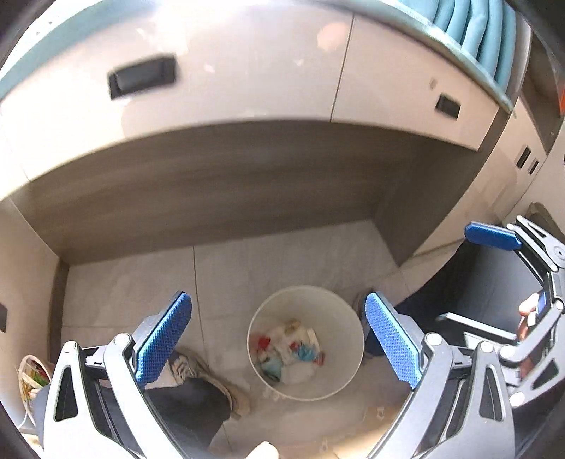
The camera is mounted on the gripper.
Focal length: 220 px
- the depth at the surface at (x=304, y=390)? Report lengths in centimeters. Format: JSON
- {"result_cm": 43.4}
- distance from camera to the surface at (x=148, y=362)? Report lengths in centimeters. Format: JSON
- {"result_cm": 6.1}
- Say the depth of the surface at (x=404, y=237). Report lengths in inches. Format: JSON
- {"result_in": 30.4}
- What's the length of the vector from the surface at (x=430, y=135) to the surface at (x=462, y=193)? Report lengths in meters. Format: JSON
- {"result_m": 0.350}
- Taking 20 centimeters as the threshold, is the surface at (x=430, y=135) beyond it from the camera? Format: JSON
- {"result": true}
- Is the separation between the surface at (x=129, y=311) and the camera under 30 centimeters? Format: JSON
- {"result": false}
